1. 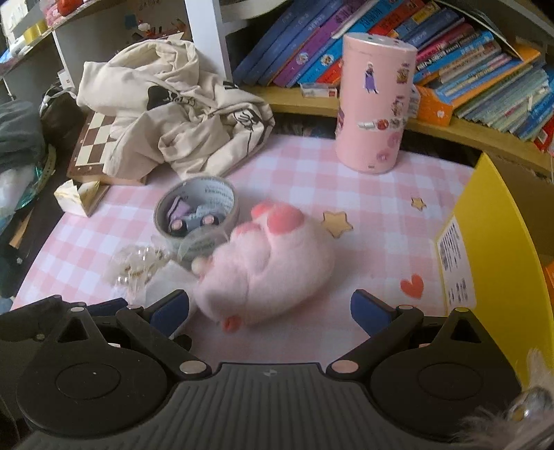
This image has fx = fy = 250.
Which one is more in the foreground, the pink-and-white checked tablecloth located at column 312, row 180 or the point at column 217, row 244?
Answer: the point at column 217, row 244
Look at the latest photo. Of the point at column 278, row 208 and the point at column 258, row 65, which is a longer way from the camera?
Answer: the point at column 258, row 65
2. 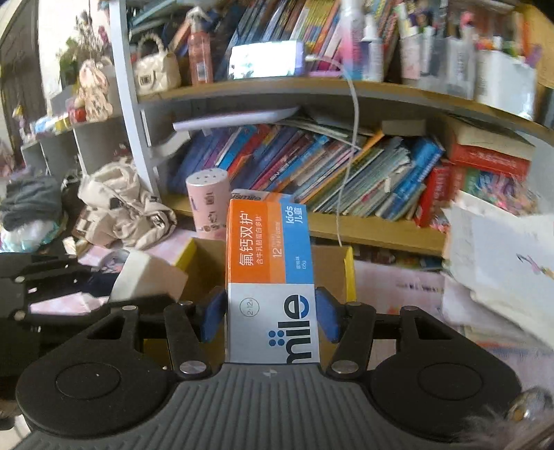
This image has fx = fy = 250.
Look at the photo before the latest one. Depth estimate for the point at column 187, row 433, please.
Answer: 1.4 in
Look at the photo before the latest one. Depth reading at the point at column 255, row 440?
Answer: 1.4 in
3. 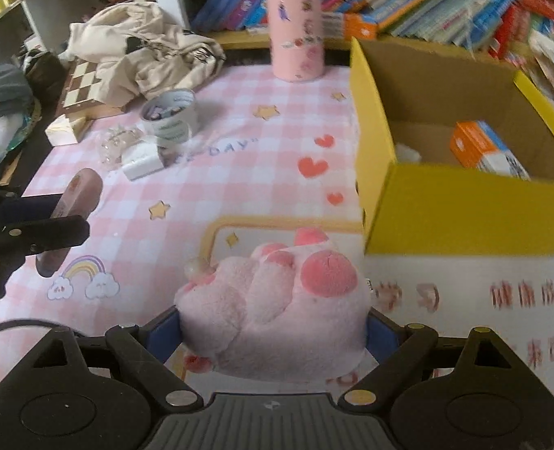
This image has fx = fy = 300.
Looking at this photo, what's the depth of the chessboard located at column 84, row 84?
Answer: 16.8 in
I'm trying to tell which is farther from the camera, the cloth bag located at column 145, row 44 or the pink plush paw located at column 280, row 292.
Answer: the cloth bag
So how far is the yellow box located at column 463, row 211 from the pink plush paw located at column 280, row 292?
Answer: 6.8 in
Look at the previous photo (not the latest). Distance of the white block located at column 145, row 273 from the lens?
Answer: 6.3 in
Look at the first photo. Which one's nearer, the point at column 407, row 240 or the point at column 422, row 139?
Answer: the point at column 407, row 240
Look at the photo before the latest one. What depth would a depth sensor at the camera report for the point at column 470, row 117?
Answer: 14.4 in
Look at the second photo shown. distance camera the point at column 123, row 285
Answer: 6.1 in
